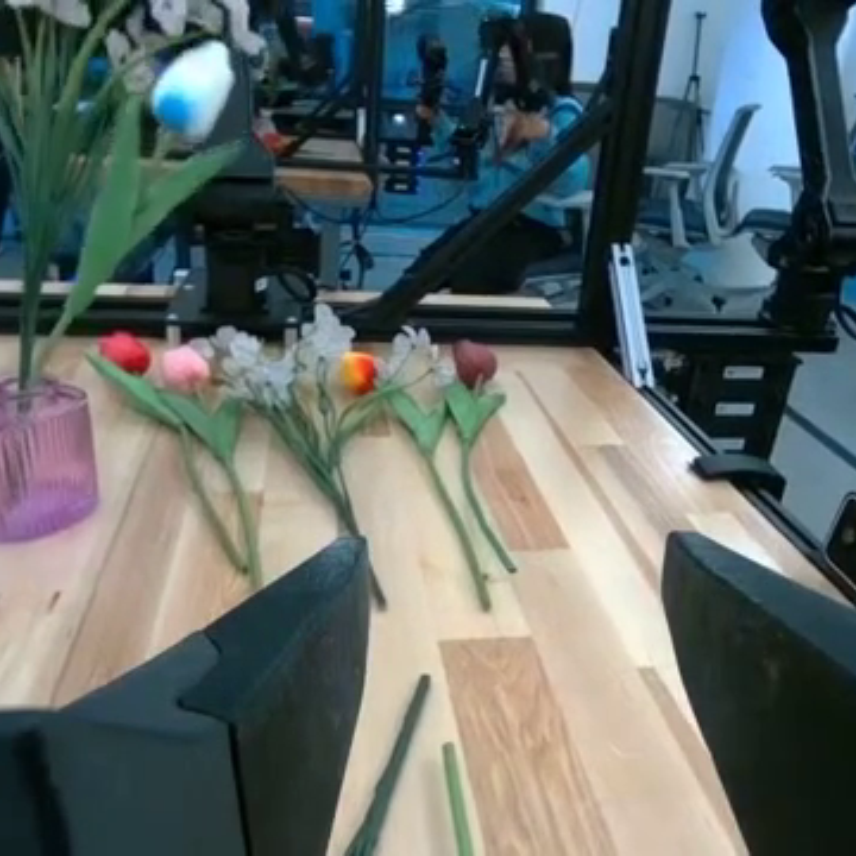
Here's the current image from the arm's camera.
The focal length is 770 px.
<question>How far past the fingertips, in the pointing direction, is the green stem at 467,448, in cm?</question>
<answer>Around 42.1 centimeters to go.</answer>
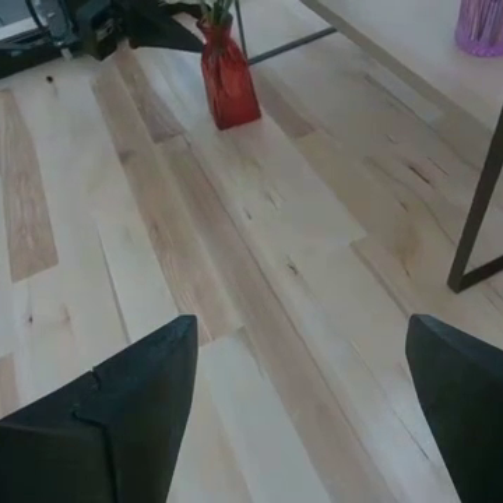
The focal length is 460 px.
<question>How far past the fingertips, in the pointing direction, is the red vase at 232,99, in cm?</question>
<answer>Around 41.7 centimeters to go.</answer>
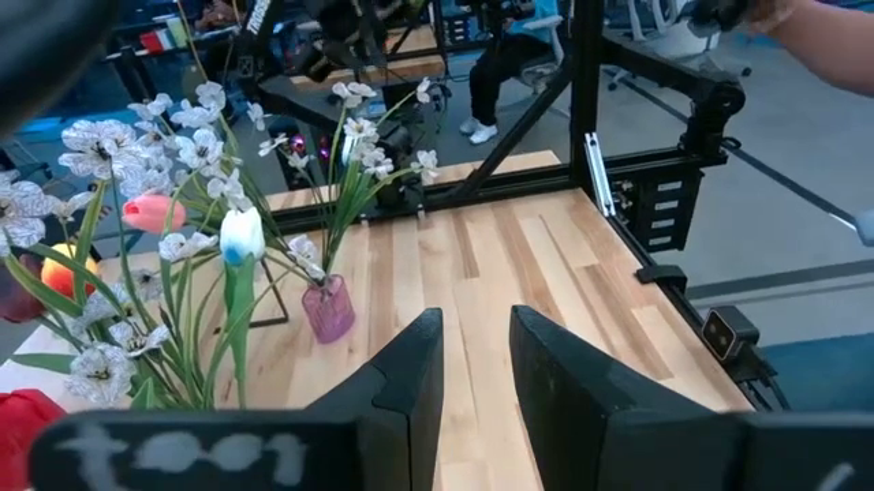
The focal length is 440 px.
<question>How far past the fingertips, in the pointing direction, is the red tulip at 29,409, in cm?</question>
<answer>Around 3.9 centimeters to go.</answer>
